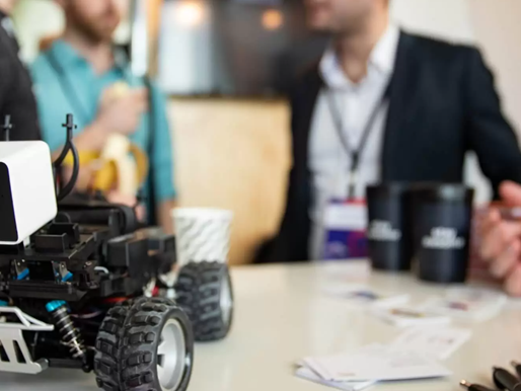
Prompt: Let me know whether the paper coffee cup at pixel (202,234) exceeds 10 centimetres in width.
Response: no

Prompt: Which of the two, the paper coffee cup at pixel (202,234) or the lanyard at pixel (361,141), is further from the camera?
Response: the lanyard

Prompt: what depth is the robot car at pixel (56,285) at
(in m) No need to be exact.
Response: ~0.72 metres

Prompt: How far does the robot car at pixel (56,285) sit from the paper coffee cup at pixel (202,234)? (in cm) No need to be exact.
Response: ~40 centimetres

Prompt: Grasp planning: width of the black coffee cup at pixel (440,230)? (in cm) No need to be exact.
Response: ~8 centimetres

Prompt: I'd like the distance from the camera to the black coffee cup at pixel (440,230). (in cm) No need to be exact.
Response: ~119 centimetres

